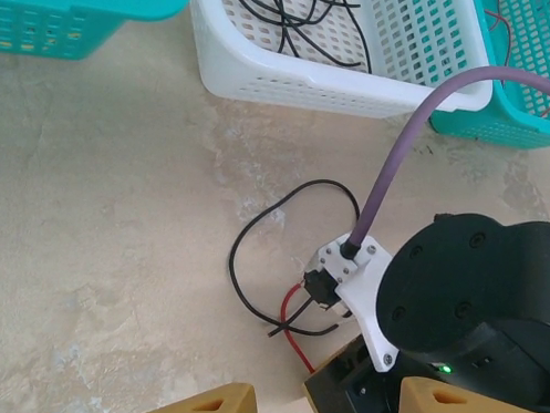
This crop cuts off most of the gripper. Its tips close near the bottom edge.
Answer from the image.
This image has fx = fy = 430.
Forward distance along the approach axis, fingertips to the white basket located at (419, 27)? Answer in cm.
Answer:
Looks like 39.4 cm.
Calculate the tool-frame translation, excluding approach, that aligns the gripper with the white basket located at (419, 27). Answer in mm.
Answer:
Shift 92 mm right and 76 mm up.
